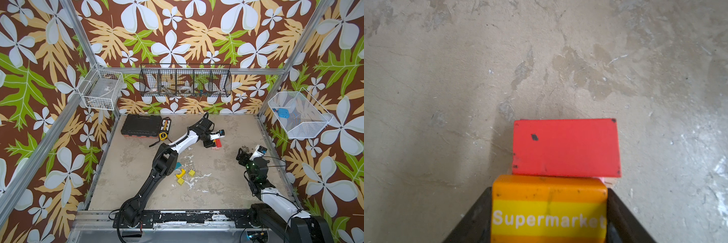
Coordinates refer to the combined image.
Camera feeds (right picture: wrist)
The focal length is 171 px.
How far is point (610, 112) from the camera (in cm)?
14.0
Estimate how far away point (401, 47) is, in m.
0.194
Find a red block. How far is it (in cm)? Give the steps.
Pixel: (566, 147)
Edge pixels: (513, 149), (619, 147)
Size in pixels = √((619 - 513)² + (149 - 147)²) = 106 px
Real size ≈ 6.0 cm
Distance from the camera = focal length · real size / size in pixels = 171 · 6.0 / 106 = 9.7 cm
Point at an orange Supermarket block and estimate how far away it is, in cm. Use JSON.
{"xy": [549, 212], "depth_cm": 8.4}
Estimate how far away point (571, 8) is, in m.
0.169
